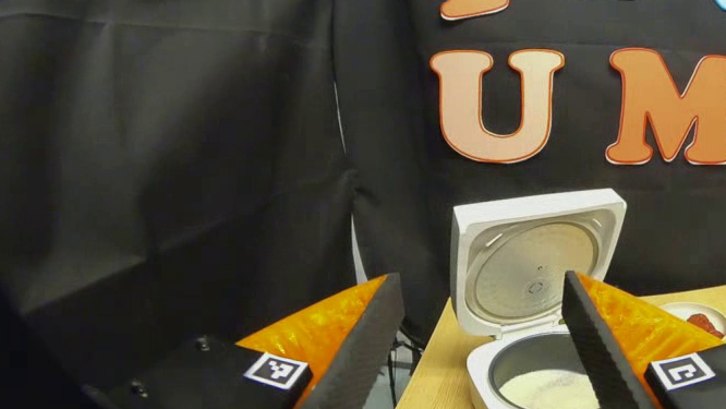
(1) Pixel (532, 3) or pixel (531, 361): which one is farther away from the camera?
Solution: pixel (532, 3)
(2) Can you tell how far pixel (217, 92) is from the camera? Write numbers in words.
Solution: sixty centimetres
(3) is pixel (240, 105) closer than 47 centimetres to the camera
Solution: no
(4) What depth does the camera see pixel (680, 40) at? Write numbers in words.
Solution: forty-six centimetres
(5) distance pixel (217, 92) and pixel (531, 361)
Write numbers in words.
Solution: seventy-five centimetres
